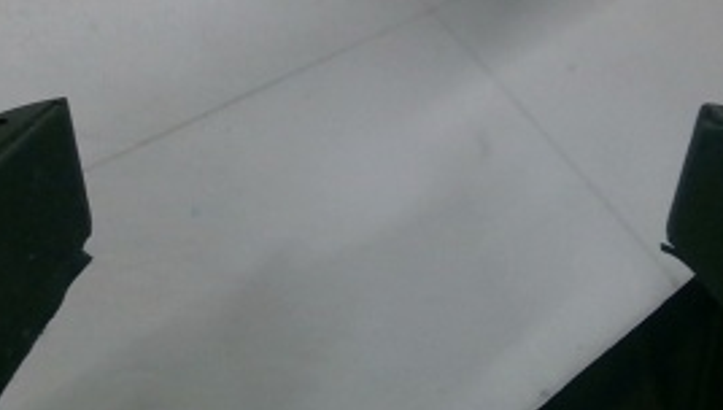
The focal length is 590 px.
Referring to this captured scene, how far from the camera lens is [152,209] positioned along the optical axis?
0.137 metres

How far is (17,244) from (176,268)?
0.063m

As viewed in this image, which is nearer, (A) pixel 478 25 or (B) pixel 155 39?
(B) pixel 155 39

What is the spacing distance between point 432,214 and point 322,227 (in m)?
0.029

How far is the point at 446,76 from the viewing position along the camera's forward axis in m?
0.170

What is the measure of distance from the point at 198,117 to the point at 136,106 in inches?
0.64

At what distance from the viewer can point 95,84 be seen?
0.150 metres

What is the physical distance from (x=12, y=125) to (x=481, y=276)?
0.107m

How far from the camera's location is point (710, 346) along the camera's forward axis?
5.79 inches

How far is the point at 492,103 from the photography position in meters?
0.169

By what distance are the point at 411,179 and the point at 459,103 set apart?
0.030 meters

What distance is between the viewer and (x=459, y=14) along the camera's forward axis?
182mm

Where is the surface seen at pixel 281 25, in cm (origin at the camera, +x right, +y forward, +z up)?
(-2.3, 16.9, 5.3)

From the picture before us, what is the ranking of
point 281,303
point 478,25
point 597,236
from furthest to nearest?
point 478,25, point 597,236, point 281,303

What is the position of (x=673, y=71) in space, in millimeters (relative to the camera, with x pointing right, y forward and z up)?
(99, 186, 43)

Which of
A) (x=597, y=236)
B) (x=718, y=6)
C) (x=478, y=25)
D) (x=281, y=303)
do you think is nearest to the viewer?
(x=281, y=303)

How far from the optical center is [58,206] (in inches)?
3.06

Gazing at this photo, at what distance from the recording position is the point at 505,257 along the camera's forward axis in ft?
0.484

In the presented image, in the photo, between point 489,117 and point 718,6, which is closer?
point 489,117

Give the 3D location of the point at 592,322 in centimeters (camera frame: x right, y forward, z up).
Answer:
(5.6, 14.4, -2.8)

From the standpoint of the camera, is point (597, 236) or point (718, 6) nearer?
point (597, 236)

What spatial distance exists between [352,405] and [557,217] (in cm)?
7.3

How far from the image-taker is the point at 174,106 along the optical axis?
15.0cm
